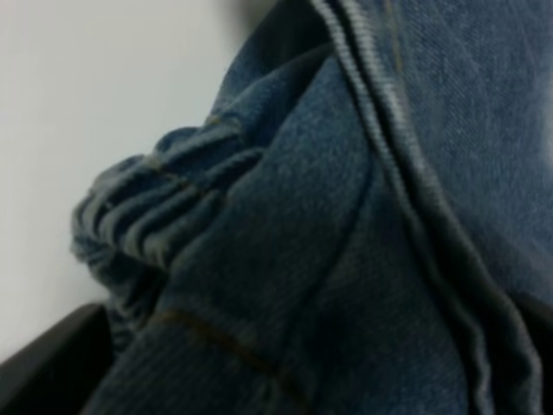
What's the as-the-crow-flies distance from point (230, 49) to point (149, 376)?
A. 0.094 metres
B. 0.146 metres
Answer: A.
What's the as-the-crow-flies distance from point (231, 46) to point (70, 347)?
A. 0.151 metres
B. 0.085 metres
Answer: B.
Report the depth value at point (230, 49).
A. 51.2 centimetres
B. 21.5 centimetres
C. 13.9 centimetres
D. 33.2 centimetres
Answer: C.
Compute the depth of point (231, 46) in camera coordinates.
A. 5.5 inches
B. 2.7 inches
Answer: A.
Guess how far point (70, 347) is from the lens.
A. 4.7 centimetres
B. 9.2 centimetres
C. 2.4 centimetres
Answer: B.
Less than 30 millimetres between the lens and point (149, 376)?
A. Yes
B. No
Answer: B.
